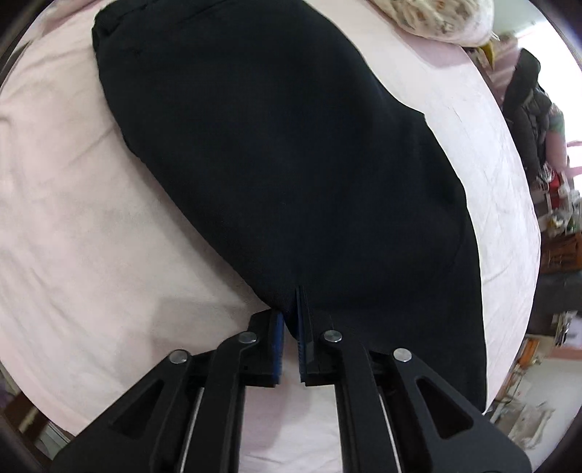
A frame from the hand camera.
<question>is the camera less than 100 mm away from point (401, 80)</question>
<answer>No</answer>
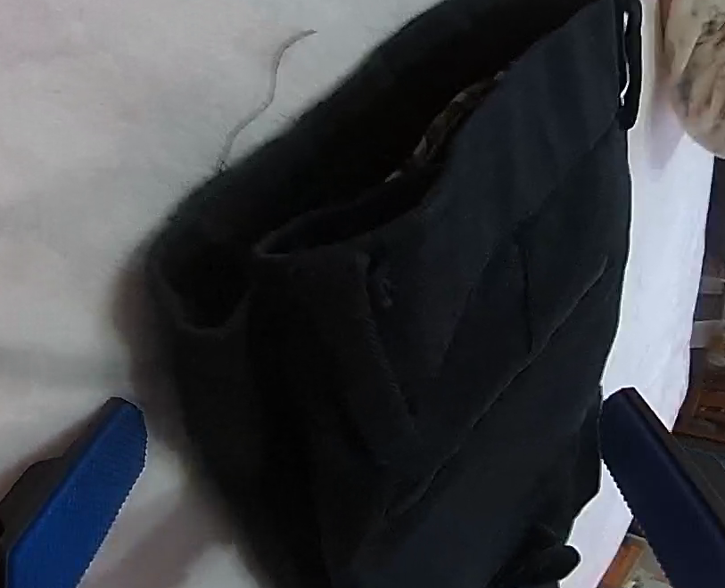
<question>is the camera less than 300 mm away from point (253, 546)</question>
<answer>Yes</answer>
